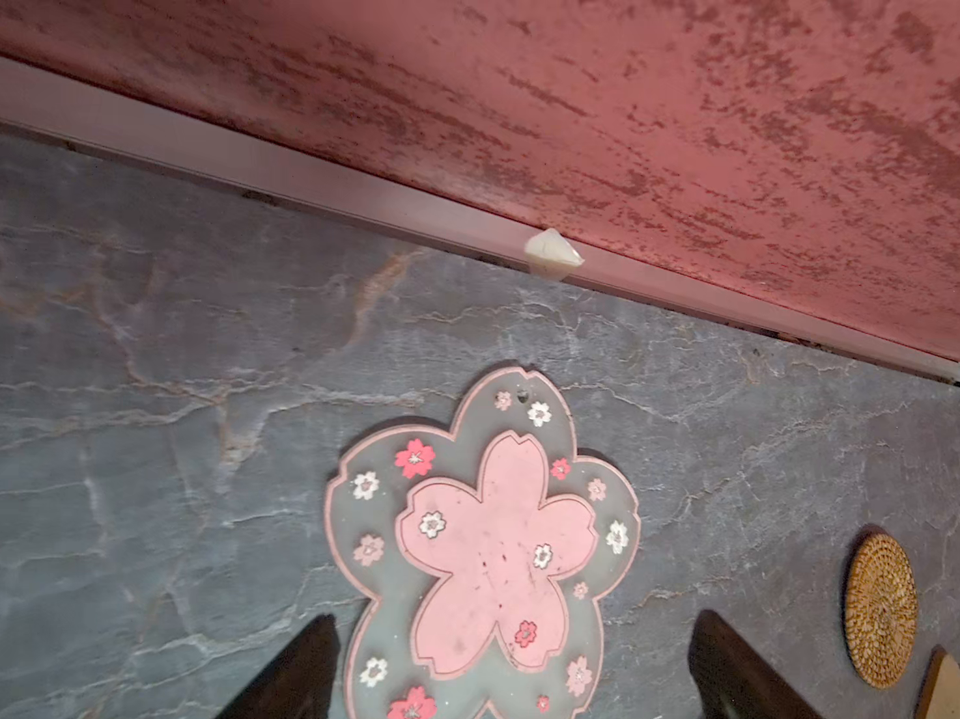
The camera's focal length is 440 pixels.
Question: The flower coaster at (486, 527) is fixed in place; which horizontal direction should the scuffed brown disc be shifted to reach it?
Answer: Left.

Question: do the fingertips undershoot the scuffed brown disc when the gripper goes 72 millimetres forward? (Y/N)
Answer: Y.

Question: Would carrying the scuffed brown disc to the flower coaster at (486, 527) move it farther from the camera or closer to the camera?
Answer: Closer.

